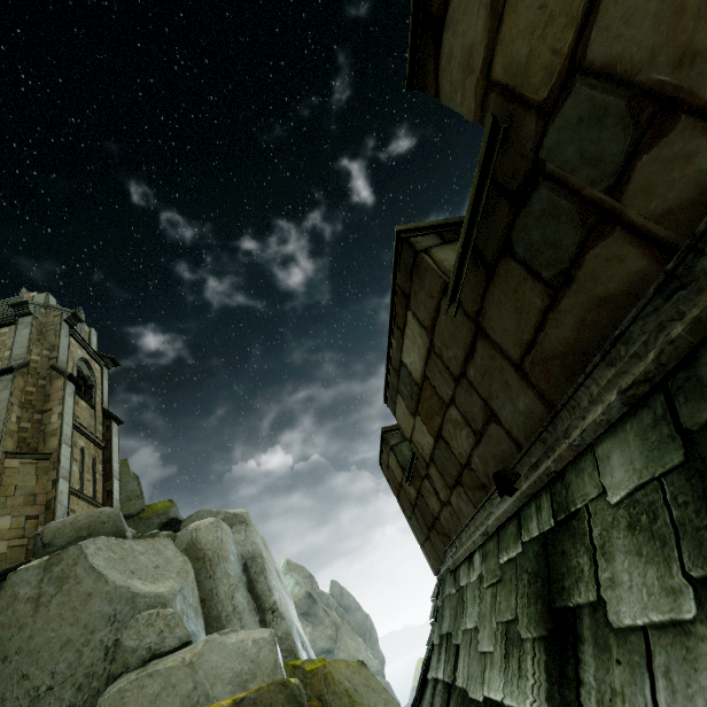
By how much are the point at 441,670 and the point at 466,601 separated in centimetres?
105

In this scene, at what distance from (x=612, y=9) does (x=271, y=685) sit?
8.32 meters

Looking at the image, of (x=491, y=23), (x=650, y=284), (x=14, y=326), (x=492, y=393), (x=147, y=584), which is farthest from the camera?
(x=14, y=326)

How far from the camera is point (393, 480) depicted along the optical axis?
605 cm

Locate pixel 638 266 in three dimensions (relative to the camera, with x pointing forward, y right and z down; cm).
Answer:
(129, 101, -31)

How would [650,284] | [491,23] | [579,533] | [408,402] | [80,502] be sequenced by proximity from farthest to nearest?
[80,502] > [408,402] > [491,23] > [579,533] > [650,284]

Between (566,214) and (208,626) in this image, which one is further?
(208,626)

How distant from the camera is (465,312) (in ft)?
8.05

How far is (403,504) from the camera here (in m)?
5.93

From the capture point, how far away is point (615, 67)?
3.82 ft

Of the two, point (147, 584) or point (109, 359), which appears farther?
point (109, 359)

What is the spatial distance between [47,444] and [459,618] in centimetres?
1894

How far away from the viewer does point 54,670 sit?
9.45 meters

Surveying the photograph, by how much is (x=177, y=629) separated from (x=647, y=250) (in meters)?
13.3

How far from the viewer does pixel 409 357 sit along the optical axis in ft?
11.9

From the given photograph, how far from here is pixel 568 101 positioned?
52.4 inches

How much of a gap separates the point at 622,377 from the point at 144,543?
53.9 ft

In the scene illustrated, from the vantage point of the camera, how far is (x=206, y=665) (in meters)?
9.18

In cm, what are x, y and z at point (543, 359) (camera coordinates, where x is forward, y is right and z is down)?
(190, 99, 3)

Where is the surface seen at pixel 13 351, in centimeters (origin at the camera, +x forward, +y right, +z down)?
(1822, -1664, -7)

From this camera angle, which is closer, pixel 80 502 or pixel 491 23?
pixel 491 23

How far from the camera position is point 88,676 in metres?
9.31

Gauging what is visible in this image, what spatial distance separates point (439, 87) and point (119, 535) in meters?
16.6
